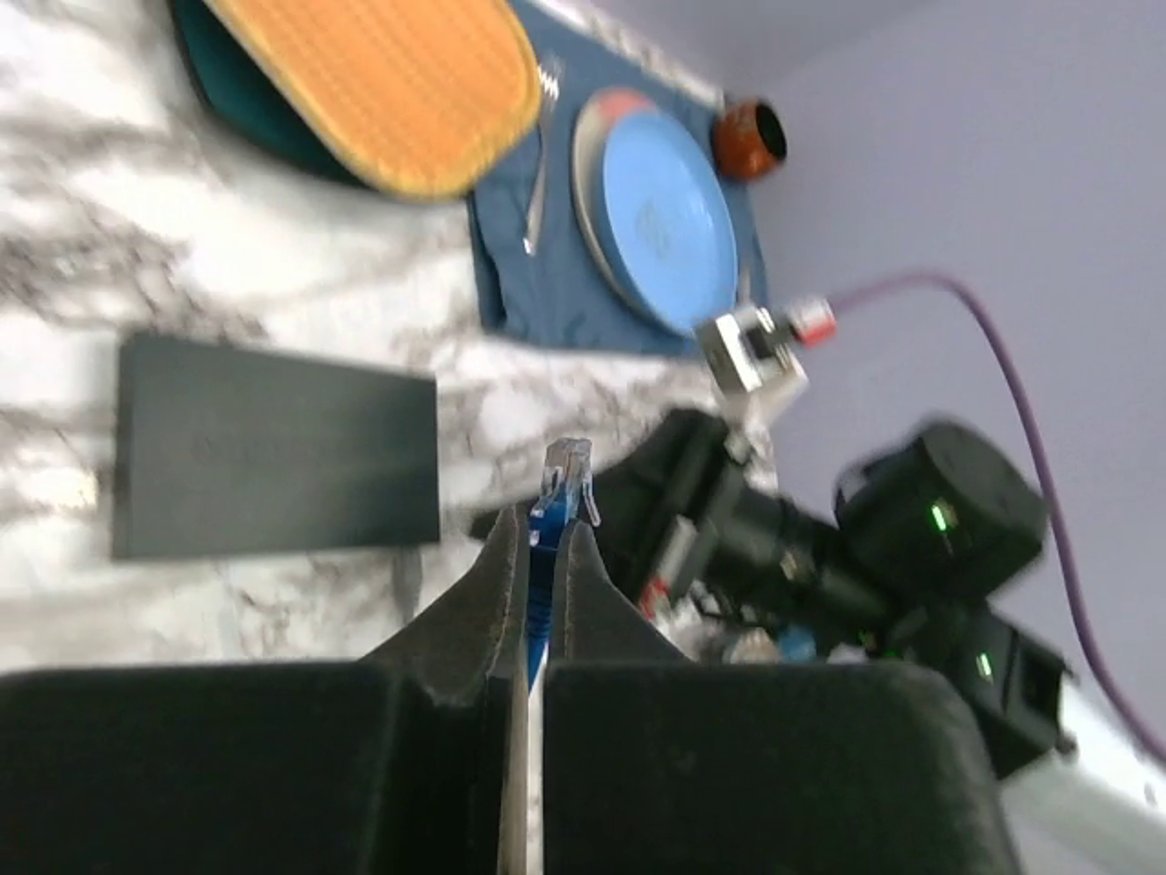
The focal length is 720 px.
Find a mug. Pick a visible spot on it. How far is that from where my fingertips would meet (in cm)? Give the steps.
Where the fingertips would meet: pixel (557, 536), depth ~ 14.9 cm
Mug: pixel (747, 132), depth ~ 73.0 cm
Ahead = object depth - fingertip depth = 73.0 - 14.9 = 58.1 cm
Right of the fingertips ~ 17.1 cm
Down from the fingertips ~ -34.2 cm
Total distance = sqrt(ahead**2 + right**2 + down**2) = sqrt(58.1**2 + 17.1**2 + (-34.2)**2) = 69.6 cm
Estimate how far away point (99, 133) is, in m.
0.323
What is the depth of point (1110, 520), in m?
0.623
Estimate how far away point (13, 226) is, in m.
0.295
